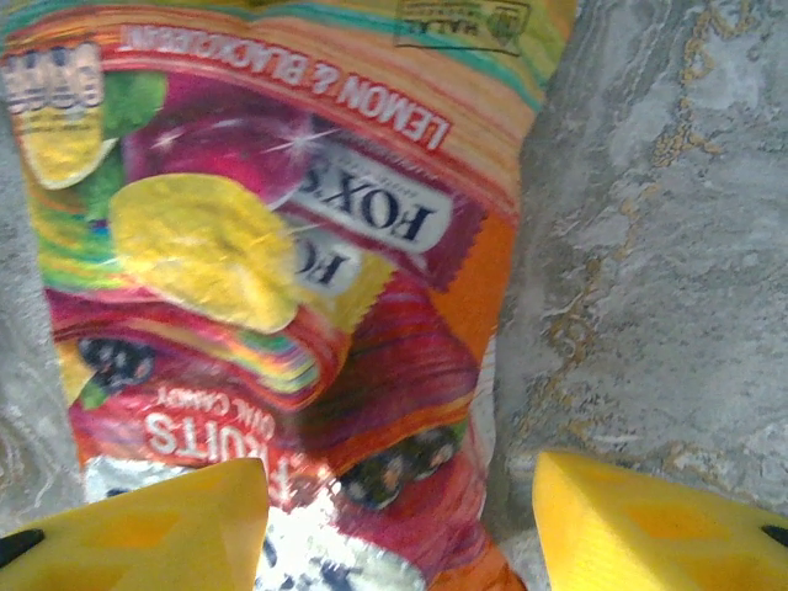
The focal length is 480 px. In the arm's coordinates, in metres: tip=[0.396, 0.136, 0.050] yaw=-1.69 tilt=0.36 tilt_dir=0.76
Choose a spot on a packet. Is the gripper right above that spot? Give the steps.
Packet: pixel (275, 185)
Going straight down, the gripper lands at: (416, 446)
Offset right in the image ≈ -0.027 m
Offset up in the image ≈ 0.056 m
Image right, in the arm's axes = (cos(yaw), sin(yaw)) = (cos(-1.69), sin(-1.69)) = (-0.119, -0.993)
Image up, in the arm's axes = (-sin(yaw), cos(yaw)) = (0.993, -0.119)
Move = offset right * image right + offset up * image up = -0.027 * (-0.119, -0.993) + 0.056 * (0.993, -0.119) = (0.059, 0.020) m
Target = tip + move = (0.396, 0.136) + (0.059, 0.020) = (0.455, 0.156) m
Length of the move = sqrt(0.059^2 + 0.020^2) = 0.062 m
Lined up (within 0.02 m)? 0.062 >= 0.02, so no
